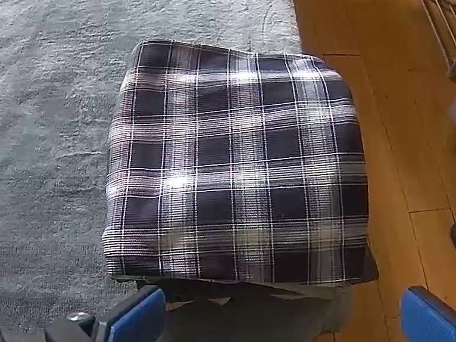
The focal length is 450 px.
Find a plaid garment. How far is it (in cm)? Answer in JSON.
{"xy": [239, 168], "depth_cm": 41.2}
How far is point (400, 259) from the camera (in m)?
1.100
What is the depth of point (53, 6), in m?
0.590
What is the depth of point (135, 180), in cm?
39.9
